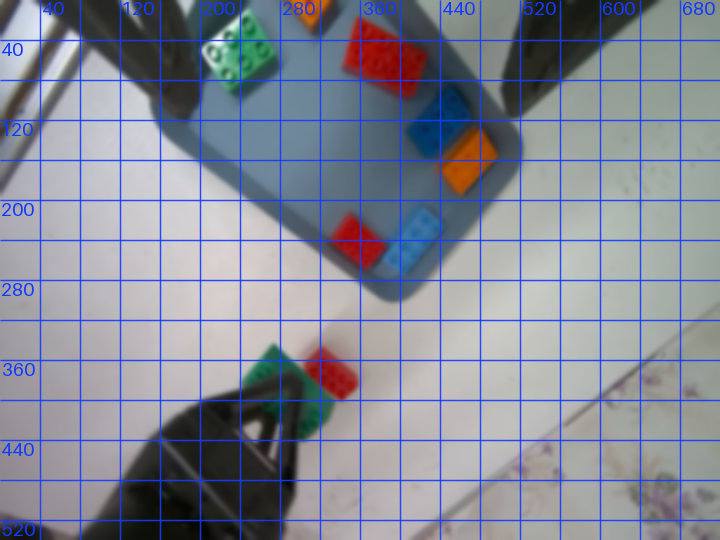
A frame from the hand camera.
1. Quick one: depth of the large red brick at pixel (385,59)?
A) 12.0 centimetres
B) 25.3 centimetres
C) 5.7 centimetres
B
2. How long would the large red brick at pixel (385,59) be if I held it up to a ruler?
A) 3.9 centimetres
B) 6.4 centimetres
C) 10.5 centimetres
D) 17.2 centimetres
B
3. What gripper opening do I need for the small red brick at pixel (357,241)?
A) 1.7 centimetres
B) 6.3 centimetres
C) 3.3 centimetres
C
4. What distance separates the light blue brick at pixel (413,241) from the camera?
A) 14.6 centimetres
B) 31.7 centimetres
B
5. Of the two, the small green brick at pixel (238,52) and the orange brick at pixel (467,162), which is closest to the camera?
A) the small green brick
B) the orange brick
A
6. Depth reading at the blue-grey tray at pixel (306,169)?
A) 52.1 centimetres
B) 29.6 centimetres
B
